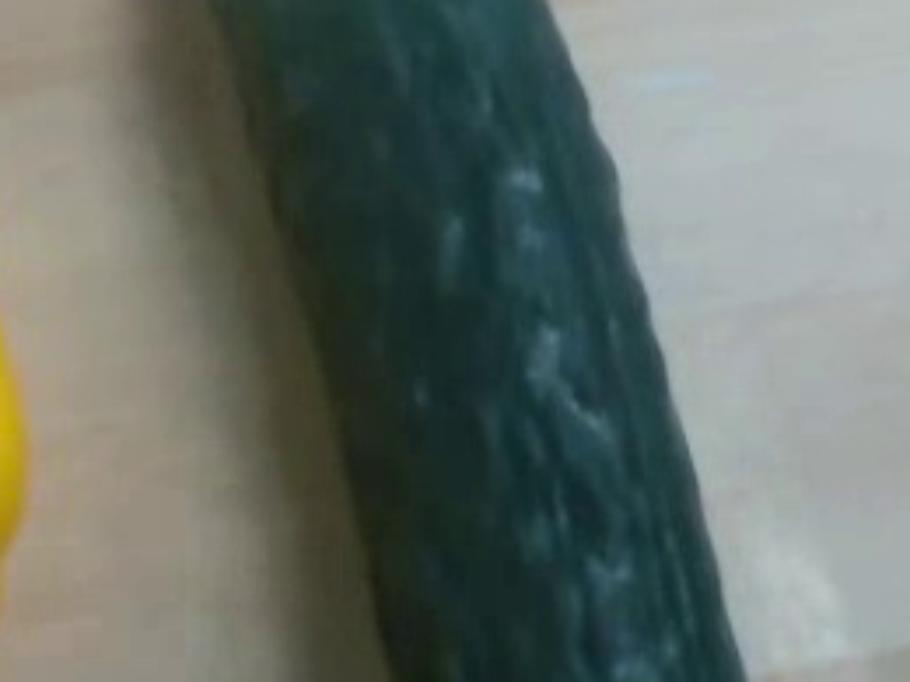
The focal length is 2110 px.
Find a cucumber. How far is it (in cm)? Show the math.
Location: (442, 180)
Opposite edges: (373, 578), (698, 493)
Apparent size = sqrt((698 - 373)**2 + (578 - 493)**2) = 336 px
Physical size ~ 3.6 cm
Depth = focal length * physical size / apparent size = 2110 * 3.6 / 336 = 22.6 cm
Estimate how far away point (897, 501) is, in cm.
26.1
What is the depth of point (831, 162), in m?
0.275
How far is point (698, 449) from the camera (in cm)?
26.2
